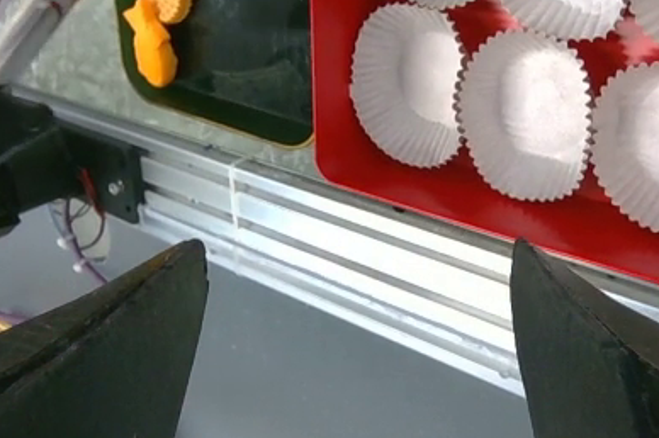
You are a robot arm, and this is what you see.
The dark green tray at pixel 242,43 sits 30.4 cm from the gripper's fingertips.
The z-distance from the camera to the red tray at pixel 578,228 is 29.8 cm.
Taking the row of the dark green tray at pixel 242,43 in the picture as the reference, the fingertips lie below it.
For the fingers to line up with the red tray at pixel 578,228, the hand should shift 9.4 cm to the right.
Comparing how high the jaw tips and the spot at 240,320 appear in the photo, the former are higher.
